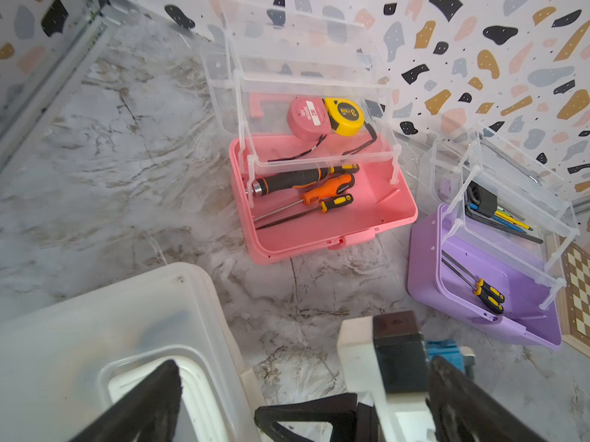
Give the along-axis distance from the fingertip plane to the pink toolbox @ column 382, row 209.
Around 35.8 cm
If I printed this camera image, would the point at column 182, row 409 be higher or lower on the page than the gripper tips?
Lower
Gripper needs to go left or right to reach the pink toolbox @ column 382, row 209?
Right
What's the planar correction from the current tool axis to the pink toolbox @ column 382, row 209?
Right 14.4 cm and down 8.5 cm
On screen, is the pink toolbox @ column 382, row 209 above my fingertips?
Yes
